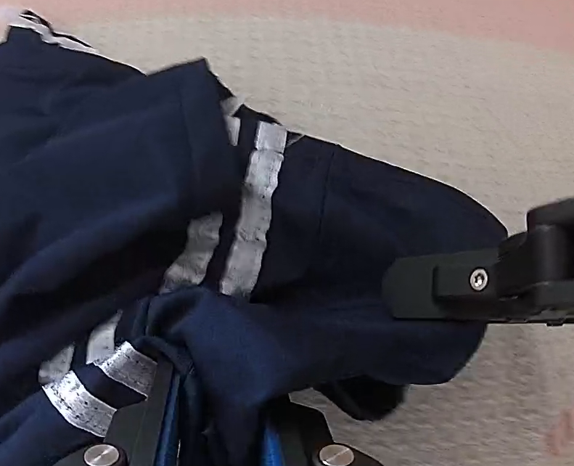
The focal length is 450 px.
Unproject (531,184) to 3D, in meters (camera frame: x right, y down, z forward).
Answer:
(0.151, -0.030, 0.245)

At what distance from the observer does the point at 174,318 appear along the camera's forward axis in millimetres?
112

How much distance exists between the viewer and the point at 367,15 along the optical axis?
295 millimetres

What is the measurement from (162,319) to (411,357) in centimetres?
7.9

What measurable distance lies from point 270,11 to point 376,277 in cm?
21.5

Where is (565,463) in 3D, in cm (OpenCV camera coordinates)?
(15.0, 11.3, 17.6)

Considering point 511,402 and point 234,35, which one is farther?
point 234,35

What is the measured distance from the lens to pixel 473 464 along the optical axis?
177 mm

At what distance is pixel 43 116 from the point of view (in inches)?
8.53

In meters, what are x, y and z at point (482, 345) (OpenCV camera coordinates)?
(0.098, 0.053, 0.201)

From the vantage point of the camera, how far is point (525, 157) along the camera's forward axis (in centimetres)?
25.2

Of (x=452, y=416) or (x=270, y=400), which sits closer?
(x=270, y=400)

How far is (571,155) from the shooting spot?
258mm

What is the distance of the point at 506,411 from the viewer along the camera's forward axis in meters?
0.19

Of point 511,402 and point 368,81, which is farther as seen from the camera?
point 368,81

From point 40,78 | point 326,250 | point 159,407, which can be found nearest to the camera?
point 159,407

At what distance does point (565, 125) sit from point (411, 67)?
12.0 centimetres

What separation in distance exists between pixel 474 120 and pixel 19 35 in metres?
0.31

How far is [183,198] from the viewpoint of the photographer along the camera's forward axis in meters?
0.17

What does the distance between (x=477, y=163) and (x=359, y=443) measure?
168mm

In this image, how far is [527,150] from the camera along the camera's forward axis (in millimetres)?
255

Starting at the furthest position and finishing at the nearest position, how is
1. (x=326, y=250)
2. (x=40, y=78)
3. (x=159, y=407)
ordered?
(x=40, y=78) → (x=326, y=250) → (x=159, y=407)

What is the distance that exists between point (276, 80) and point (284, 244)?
0.448 feet
